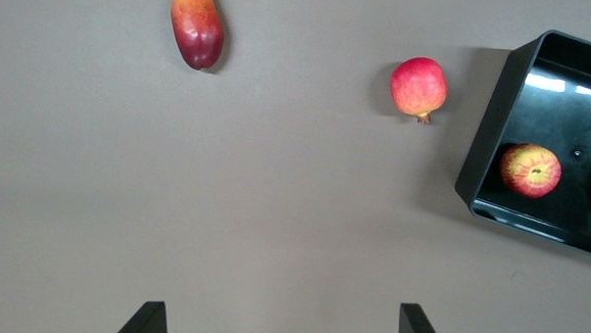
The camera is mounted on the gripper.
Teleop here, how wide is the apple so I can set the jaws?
7.8 centimeters
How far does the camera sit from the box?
52.5 centimeters
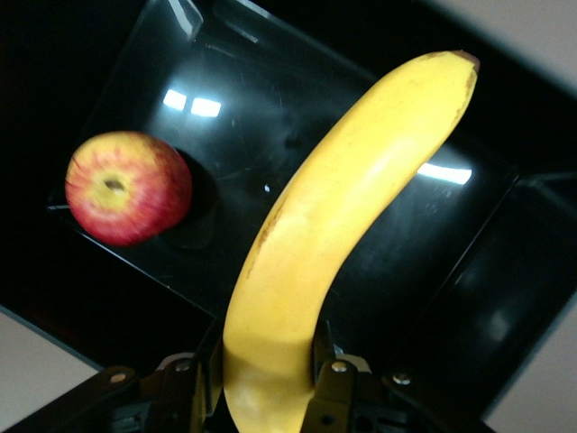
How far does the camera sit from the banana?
11.8 centimeters
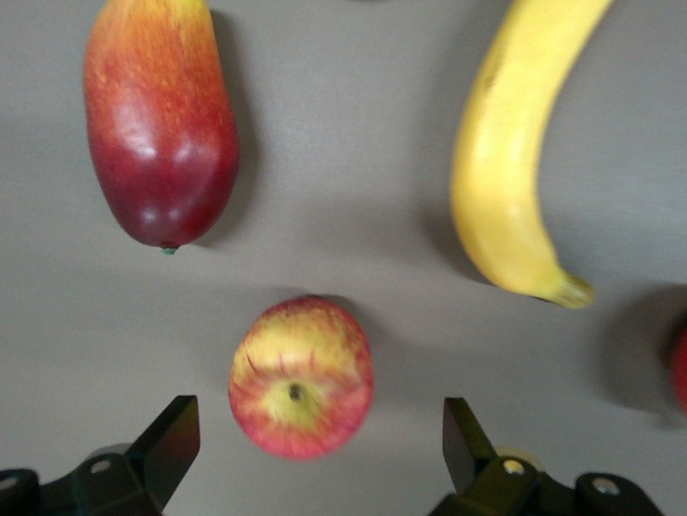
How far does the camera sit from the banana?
18.6 centimeters
